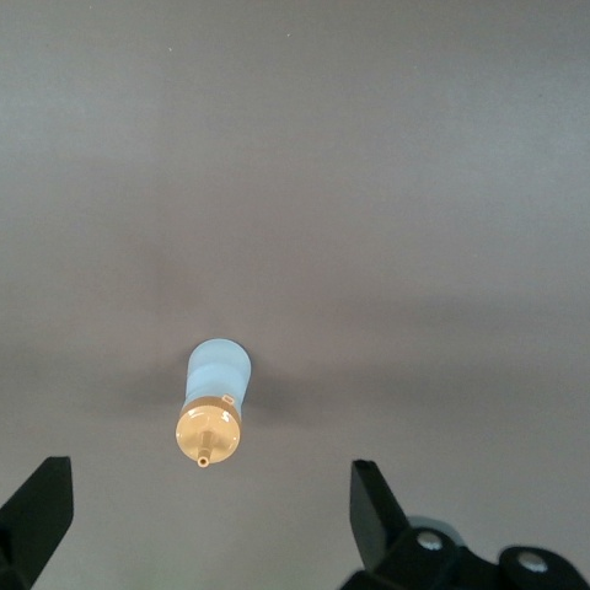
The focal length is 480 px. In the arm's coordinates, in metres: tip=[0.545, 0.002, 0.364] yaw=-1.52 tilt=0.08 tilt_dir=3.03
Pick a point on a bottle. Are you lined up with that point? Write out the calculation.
Bottle: at (218, 375)
Where the gripper would land: (237, 287)
Error right in the picture ≈ -0.019 m
Error up in the picture ≈ -0.070 m
Picture right, in the arm's axes = (cos(yaw), sin(yaw)) = (cos(-1.52), sin(-1.52)) = (0.051, -0.999)
Picture up, in the arm's axes = (-sin(yaw), cos(yaw)) = (0.999, 0.051)
Move = error right × picture right + error up × picture up = -0.019 × (0.051, -0.999) + (-0.070) × (0.999, 0.051) = (-0.071, 0.015) m
New position = tip + move = (0.545, 0.002) + (-0.071, 0.015) = (0.474, 0.017) m
Distance to move = √((-0.071)² + 0.015²) = 0.073 m
Lined up (within 0.02 m)? 0.073 ≥ 0.02, so no
